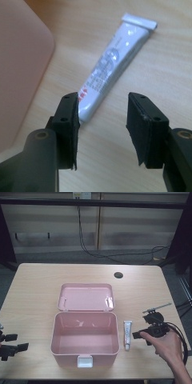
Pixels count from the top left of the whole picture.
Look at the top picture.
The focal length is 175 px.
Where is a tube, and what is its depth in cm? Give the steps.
Pixel: (114, 63)
Opposite edges: (98, 59), (121, 74)
Apparent size = sqrt((121 - 98)^2 + (74 - 59)^2) = 27 px
Actual size: about 2.6 cm
Depth = focal length * actual size / apparent size = 175 * 2.6 / 27 = 16.9 cm
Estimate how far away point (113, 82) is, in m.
0.17
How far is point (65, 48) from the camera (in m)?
0.19
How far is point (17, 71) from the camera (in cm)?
15.6
